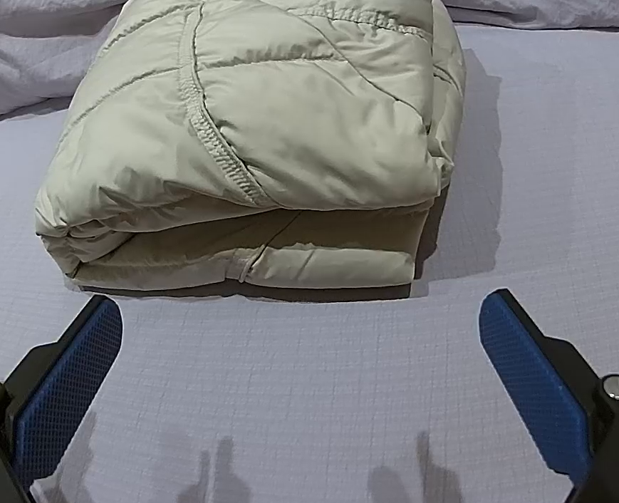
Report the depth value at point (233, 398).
Roughly 0.230 metres
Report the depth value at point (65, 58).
Roughly 0.453 metres
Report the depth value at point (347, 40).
Roughly 0.218 metres
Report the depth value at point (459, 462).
Roughly 0.183 metres
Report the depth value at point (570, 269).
Roughly 0.219 metres
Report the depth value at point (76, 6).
Roughly 0.411 metres
